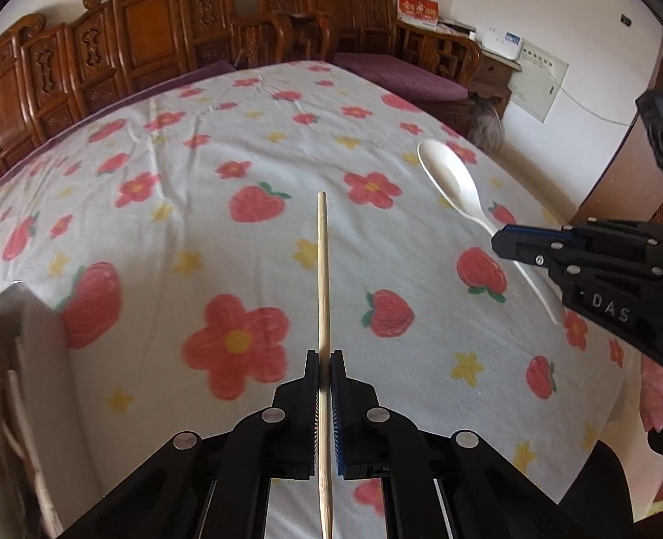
* **point (264, 143) camera depth (m):** 0.30
* **Distance (point (272, 430), point (242, 381)) (m):** 0.10
* **point (242, 381) camera depth (m):** 0.15
* **distance point (433, 192) to point (557, 378) (m):** 0.21
* **distance from camera to point (204, 186) (m):** 0.25
* **lens-to-point (433, 192) distance (m):** 0.27
* **point-to-point distance point (204, 186)–point (479, 190) (m):** 0.29
* **point (557, 378) distance from viewpoint (m):** 0.16
